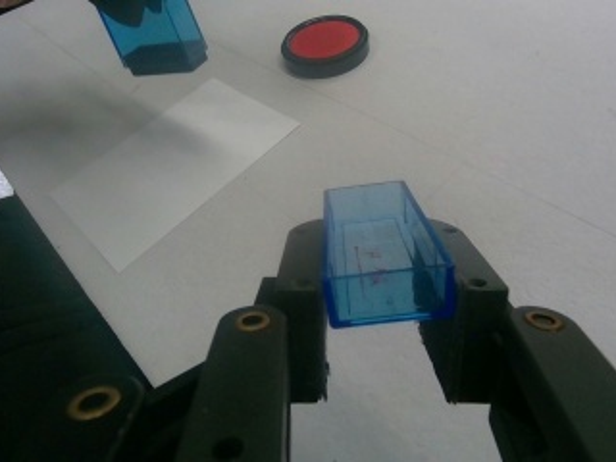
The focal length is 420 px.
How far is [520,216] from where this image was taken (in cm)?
21.1

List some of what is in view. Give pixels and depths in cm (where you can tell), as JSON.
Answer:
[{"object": "paper sheet", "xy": [172, 168], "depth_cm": 28.9}, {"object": "clear blue cap", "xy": [385, 255]}]

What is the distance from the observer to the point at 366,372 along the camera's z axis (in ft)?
0.600

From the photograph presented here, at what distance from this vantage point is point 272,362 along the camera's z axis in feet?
0.203

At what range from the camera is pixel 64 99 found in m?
0.370

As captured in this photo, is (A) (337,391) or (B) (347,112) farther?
(B) (347,112)

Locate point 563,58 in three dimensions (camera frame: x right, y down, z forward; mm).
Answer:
(175, -118, 274)

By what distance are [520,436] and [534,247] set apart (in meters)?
0.158

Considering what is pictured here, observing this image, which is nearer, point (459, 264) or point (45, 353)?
point (459, 264)

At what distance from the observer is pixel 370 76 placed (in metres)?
0.306

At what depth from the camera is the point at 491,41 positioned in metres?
0.301

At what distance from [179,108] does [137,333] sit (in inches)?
7.22

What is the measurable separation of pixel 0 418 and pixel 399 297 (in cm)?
21.8

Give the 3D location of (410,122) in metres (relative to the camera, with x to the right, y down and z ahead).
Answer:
(0.067, -0.071, 0.268)

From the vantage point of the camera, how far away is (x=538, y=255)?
0.645 feet

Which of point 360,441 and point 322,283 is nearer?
point 322,283

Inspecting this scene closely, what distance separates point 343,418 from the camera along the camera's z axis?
6.84 inches
